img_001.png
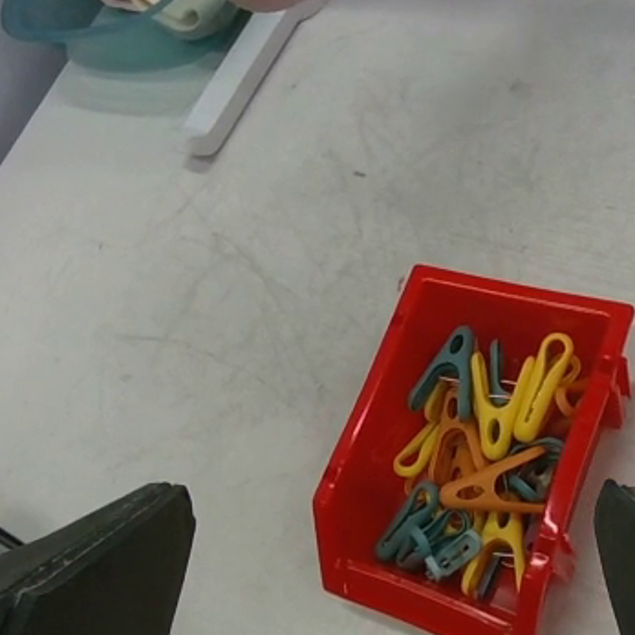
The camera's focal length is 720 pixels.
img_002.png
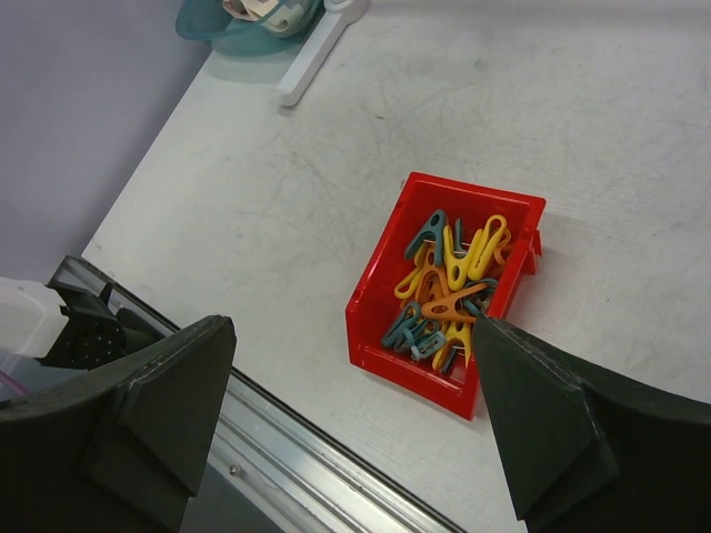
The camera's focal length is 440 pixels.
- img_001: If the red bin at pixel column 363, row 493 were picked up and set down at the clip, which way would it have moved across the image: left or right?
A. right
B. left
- A
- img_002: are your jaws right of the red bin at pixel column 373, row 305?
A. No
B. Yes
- A
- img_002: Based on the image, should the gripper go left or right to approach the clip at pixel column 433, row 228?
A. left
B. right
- B
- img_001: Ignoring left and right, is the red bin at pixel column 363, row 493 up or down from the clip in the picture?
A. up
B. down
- B
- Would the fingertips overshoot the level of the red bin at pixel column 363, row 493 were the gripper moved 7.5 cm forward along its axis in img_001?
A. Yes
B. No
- B
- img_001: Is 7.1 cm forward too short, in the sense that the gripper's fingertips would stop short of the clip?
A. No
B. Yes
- B
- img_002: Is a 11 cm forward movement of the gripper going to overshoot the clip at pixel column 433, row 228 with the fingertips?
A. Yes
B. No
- B
